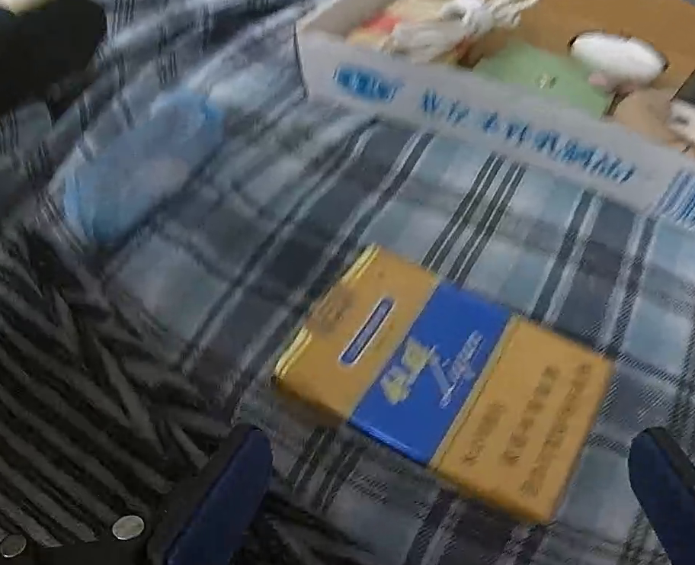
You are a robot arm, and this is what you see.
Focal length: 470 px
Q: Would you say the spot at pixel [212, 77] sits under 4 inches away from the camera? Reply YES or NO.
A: NO
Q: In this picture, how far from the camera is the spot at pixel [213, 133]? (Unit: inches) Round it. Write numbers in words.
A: Eight inches
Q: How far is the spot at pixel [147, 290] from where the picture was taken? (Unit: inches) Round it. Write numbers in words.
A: Seven inches
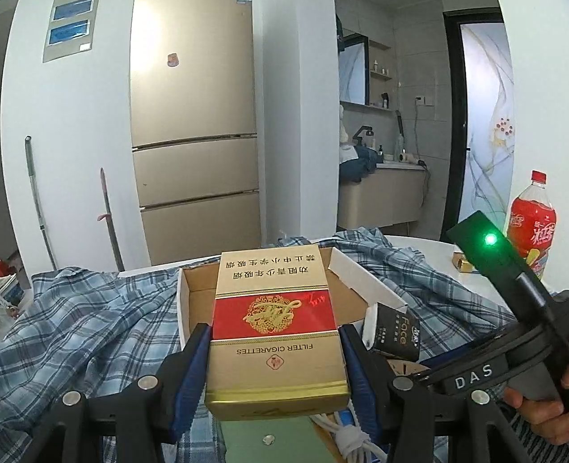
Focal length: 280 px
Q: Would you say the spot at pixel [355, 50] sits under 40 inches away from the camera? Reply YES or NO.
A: NO
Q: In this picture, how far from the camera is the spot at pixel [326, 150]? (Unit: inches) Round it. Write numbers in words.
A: Fifty-six inches
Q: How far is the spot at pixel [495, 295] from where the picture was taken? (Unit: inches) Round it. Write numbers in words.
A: Fourteen inches
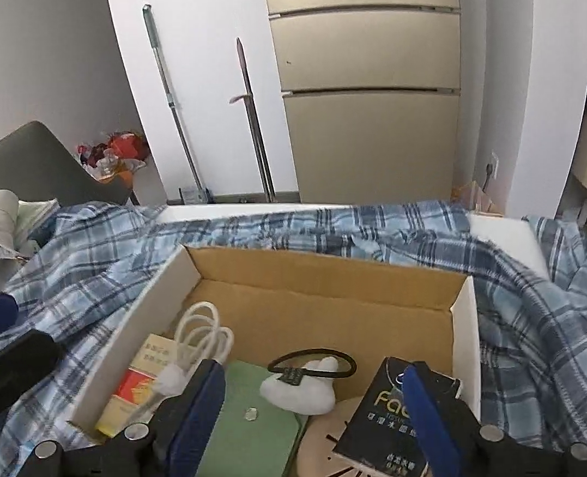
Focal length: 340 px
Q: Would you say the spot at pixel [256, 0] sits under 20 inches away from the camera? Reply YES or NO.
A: NO
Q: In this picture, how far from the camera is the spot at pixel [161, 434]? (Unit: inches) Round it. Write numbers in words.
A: Three inches
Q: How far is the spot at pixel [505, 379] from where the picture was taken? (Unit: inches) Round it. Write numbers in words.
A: Seven inches
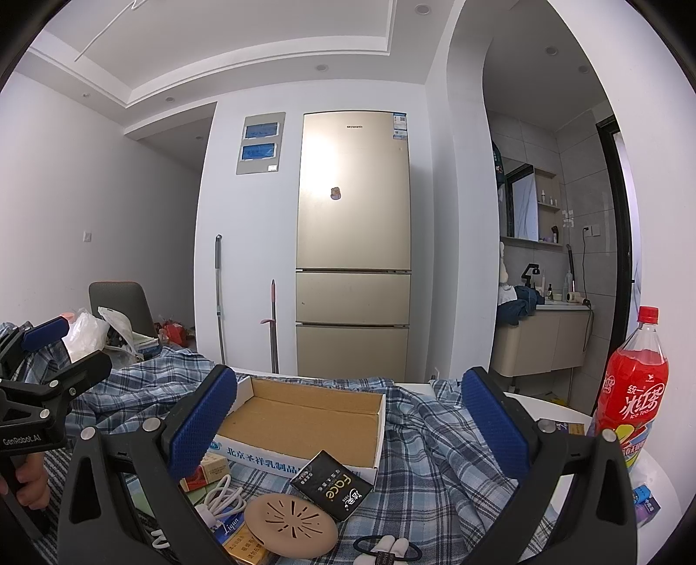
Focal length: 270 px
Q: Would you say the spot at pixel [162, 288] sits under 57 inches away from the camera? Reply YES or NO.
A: NO
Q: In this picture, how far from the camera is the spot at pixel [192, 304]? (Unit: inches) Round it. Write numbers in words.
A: One hundred thirty-four inches
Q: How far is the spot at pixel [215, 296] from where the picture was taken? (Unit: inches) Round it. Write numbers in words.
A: Sixty-nine inches
